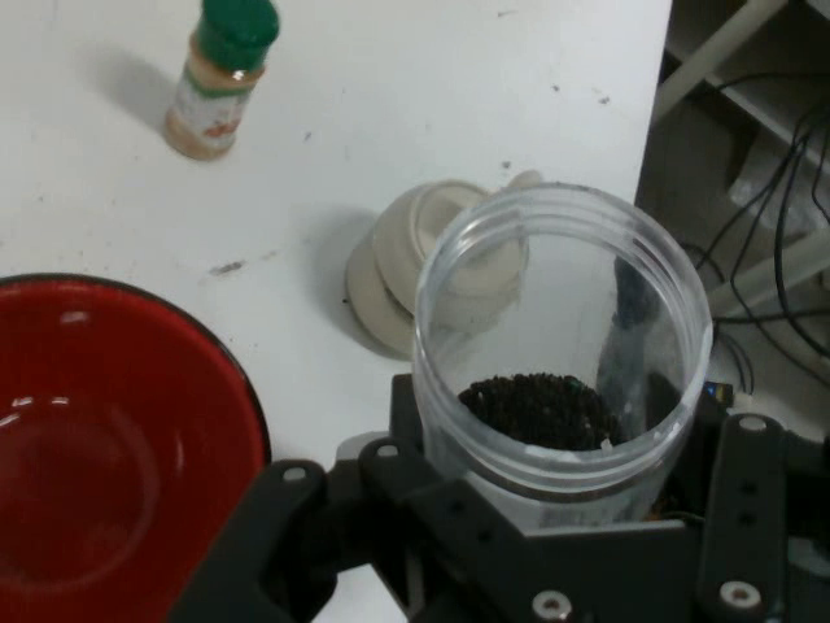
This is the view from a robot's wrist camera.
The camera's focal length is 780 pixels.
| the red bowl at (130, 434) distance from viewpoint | 35.3cm. |
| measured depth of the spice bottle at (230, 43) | 35.4cm. |
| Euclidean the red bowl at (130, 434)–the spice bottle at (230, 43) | 18.1cm. |
